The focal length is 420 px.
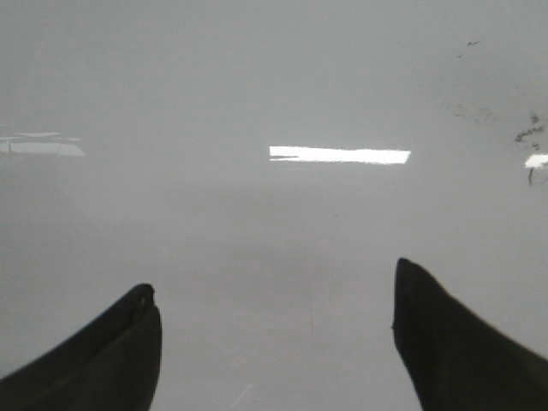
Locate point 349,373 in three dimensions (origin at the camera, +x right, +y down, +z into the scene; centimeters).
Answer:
(6.9, 15.7, 37.4)

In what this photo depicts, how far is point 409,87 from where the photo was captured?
354mm

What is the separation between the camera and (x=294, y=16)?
356mm

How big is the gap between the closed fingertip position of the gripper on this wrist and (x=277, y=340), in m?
0.276

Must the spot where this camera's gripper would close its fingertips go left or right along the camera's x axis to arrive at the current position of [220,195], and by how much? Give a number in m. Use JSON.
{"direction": "left", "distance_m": 0.047}

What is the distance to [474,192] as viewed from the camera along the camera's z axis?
0.357 metres

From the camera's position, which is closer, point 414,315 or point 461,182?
point 414,315

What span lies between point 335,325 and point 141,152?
0.228 metres

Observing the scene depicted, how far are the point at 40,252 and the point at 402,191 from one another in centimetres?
32.7

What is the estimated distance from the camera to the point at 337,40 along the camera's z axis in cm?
35.5

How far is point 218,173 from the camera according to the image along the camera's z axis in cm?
36.7

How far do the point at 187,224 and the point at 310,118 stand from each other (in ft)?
0.464

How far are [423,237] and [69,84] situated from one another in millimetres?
334

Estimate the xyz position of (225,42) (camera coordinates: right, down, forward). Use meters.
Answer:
(-0.039, -0.131, 0.361)

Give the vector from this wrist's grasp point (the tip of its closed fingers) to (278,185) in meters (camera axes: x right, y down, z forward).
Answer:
(0.003, -0.041, 0.248)

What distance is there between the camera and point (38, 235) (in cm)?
38.5

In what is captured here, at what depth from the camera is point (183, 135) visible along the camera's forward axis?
1.205 ft

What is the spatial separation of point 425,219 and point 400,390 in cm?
15.1

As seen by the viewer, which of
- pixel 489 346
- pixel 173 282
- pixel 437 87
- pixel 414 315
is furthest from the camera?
pixel 173 282

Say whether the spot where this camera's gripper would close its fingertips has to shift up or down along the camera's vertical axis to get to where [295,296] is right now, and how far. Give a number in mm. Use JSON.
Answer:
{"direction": "down", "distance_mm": 57}

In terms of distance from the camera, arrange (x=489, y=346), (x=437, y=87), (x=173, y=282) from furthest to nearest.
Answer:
(x=173, y=282) > (x=437, y=87) > (x=489, y=346)

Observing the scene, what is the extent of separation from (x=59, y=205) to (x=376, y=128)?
0.942ft

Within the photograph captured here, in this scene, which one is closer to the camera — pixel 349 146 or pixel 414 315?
pixel 414 315

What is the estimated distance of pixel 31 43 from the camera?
37.2 cm

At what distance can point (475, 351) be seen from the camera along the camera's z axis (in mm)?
77

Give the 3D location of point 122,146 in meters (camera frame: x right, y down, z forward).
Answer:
(-0.131, -0.043, 0.372)

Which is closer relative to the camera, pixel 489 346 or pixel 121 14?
pixel 489 346
